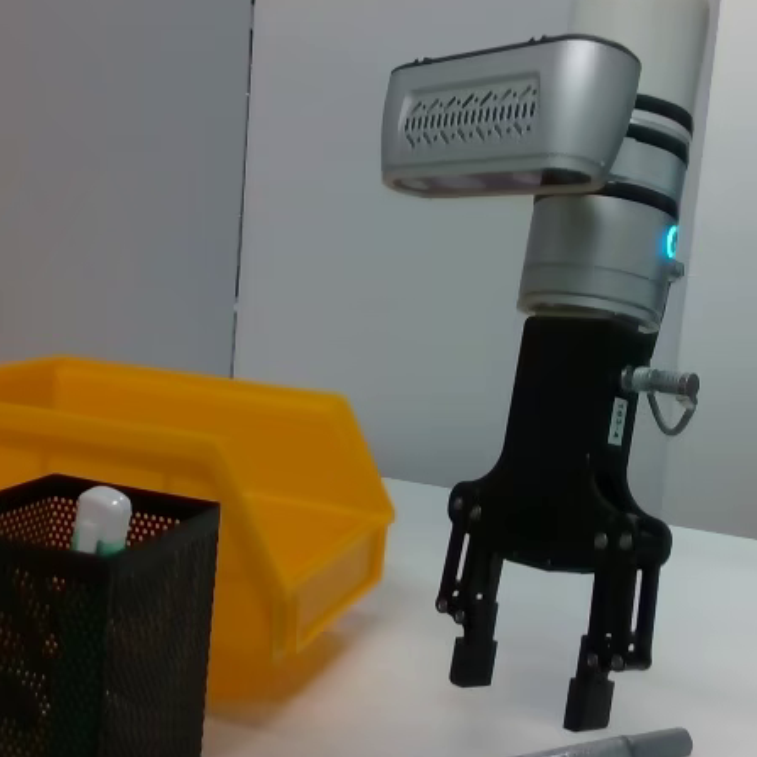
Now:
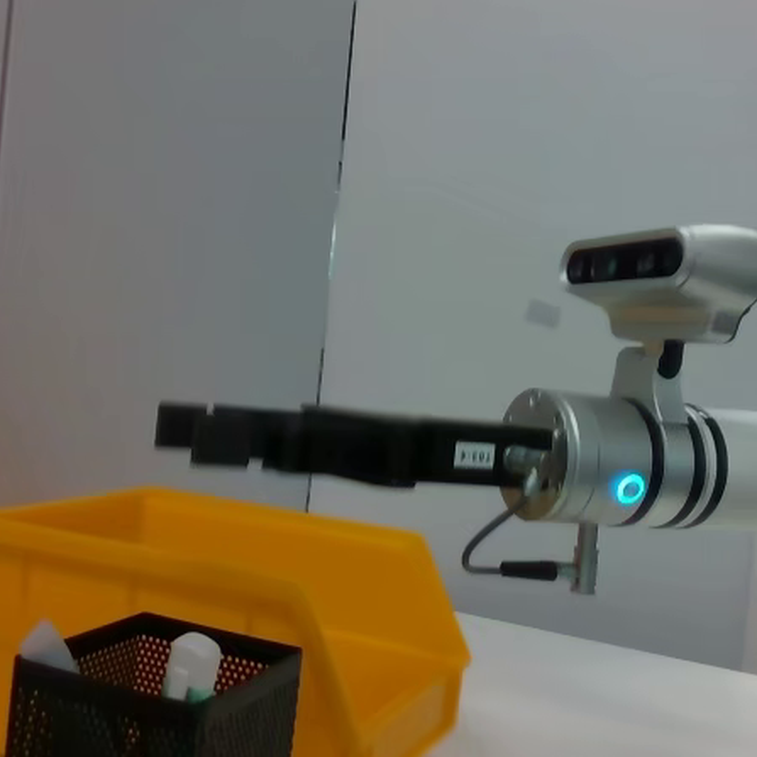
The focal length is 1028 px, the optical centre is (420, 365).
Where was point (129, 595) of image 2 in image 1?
[41, 460]
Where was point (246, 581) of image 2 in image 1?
[161, 442]
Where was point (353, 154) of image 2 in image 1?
[266, 7]
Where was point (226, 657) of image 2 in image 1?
[141, 514]
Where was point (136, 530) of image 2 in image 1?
[49, 399]
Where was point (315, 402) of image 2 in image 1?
[235, 274]
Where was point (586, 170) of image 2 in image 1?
[511, 24]
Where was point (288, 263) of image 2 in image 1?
[201, 124]
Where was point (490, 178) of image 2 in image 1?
[411, 33]
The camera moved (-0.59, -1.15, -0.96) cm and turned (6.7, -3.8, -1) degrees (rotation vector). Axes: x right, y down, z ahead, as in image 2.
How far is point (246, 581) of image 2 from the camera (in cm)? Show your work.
Same point in image 1: (161, 442)
Lens distortion: small
Without the rotation = (161, 442) rotated by (-6.7, 3.8, 1) degrees = (227, 559)
Shift in y = 559 - 581 = -22 px
Pixels from centre = 559 - 365 = 194 px
Depth = (focal length * move down - pixels from centre * move ahead) / shift = (1028 * (-1.15) - 194 * (-0.96)) / (-22) = (-1182.2 - (-186.24)) / (-22) = -995.96 / (-22) = 45.3 cm
